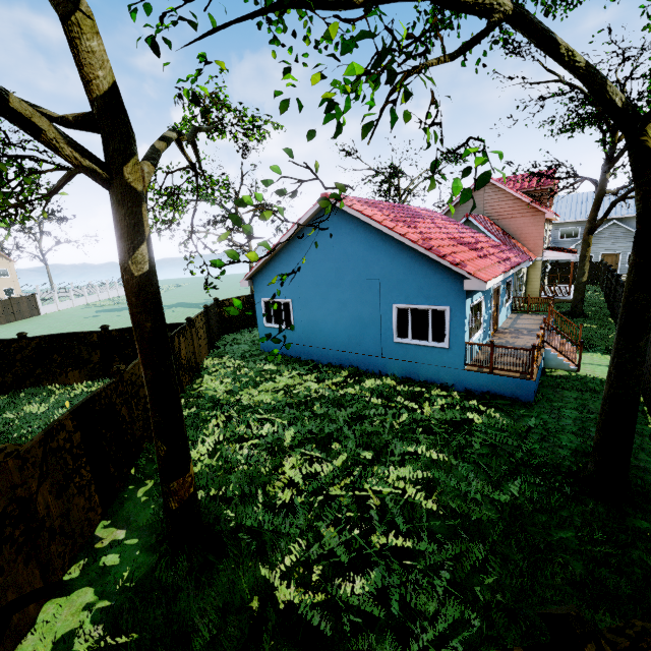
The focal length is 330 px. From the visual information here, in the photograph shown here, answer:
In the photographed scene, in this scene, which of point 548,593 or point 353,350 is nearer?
point 548,593

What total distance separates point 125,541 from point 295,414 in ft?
17.3

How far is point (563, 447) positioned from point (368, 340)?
6.81 m

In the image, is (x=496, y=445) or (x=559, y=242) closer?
(x=496, y=445)

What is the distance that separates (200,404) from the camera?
11078 millimetres

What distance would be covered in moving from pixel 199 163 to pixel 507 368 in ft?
35.0

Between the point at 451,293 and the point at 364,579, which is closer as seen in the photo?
the point at 364,579

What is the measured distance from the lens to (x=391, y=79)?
88.1 inches

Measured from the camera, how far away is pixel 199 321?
51.7 feet

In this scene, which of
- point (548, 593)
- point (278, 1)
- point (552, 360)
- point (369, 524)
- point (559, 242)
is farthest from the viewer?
point (559, 242)

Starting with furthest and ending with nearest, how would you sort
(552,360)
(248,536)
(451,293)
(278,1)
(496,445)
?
(552,360) → (451,293) → (496,445) → (248,536) → (278,1)

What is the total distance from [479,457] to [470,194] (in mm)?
6946

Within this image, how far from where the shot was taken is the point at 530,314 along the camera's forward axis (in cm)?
1764

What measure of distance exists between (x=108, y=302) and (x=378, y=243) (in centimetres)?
4749

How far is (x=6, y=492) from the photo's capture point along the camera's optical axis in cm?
452

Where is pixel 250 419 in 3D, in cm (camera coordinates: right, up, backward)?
(-224, -282, -976)

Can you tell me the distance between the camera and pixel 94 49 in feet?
12.2

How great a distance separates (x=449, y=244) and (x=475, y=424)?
20.9 feet

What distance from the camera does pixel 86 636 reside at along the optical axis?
455 cm

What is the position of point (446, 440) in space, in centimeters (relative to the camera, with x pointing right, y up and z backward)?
(308, -295, -831)

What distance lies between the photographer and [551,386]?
426 inches

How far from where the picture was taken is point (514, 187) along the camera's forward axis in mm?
24047

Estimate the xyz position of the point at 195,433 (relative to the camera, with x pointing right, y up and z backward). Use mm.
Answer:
(-3651, -3050, -9164)
